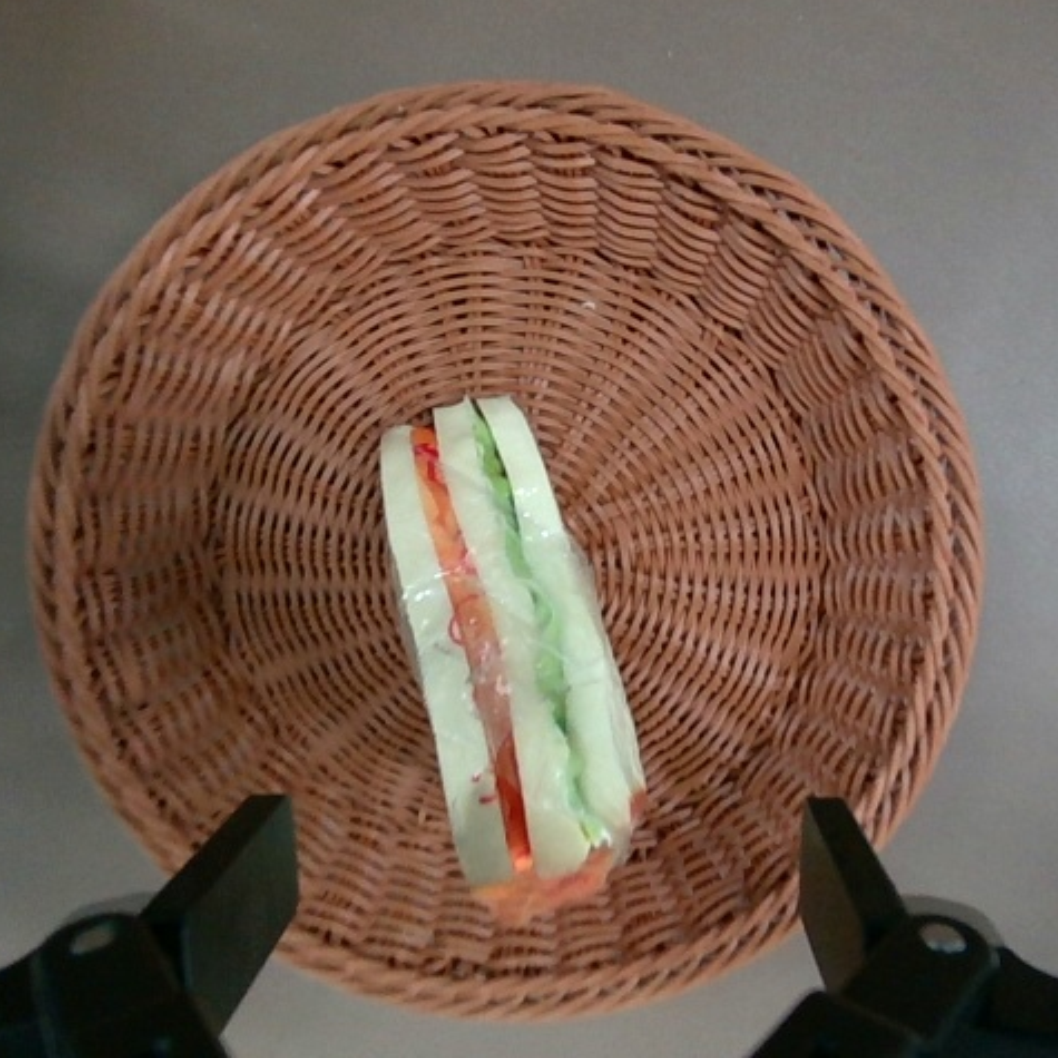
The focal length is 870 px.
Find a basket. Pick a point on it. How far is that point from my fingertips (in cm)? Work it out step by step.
Where the fingertips would meet: pixel (554, 811), depth ~ 16.3 cm
Basket: pixel (791, 435), depth ~ 30.0 cm
Ahead = object depth - fingertip depth = 30.0 - 16.3 = 13.7 cm
Right of the fingertips ~ 7.2 cm
Down from the fingertips ~ -8.7 cm
Distance = sqrt(ahead**2 + right**2 + down**2) = sqrt(13.7**2 + 7.2**2 + (-8.7)**2) = 17.8 cm
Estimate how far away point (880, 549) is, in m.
0.279
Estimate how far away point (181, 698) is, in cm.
29.8
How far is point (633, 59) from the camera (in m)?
0.292
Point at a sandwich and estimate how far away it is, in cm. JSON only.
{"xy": [508, 649], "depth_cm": 22.7}
